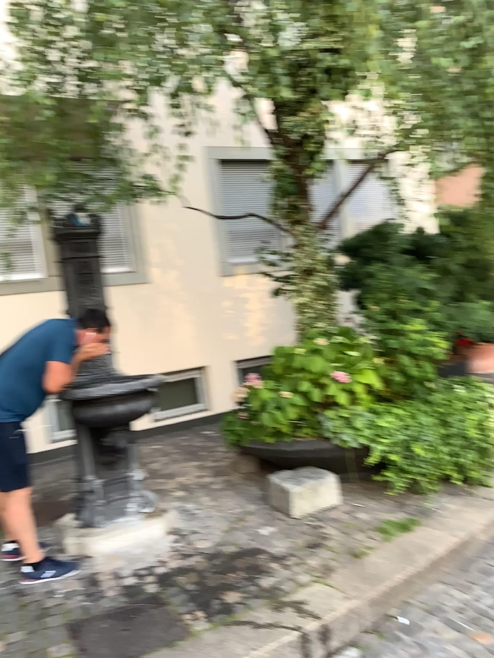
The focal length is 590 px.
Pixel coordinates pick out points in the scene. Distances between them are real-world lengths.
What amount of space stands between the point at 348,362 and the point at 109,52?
2471 mm

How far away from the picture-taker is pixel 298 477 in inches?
154

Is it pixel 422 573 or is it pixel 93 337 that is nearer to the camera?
pixel 422 573

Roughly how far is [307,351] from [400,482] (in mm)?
1107

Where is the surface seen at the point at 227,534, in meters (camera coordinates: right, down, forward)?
(-0.12, 1.27, 3.60)

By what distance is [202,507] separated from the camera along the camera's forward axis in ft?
13.4

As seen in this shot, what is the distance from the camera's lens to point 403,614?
9.24 feet

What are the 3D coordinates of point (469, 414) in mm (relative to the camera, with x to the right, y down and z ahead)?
(1562, 600, 4119)

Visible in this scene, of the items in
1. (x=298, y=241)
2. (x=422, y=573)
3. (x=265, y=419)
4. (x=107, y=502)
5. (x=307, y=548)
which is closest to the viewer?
(x=422, y=573)

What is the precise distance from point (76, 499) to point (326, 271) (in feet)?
8.39

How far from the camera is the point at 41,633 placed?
2.73 m

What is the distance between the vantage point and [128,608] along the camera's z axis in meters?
2.87

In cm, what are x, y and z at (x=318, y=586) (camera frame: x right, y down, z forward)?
(36, 129, 292)

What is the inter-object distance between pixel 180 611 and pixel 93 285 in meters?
2.03

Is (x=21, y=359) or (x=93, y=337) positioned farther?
(x=93, y=337)

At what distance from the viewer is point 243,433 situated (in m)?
4.42

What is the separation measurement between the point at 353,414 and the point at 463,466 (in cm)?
83

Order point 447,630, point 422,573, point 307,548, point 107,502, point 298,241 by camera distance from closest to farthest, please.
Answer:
point 447,630
point 422,573
point 307,548
point 107,502
point 298,241

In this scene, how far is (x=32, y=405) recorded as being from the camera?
3.23 metres

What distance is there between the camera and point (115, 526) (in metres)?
3.70

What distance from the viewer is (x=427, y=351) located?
13.0ft

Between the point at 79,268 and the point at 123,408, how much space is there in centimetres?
101

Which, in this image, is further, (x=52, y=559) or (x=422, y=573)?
(x=52, y=559)
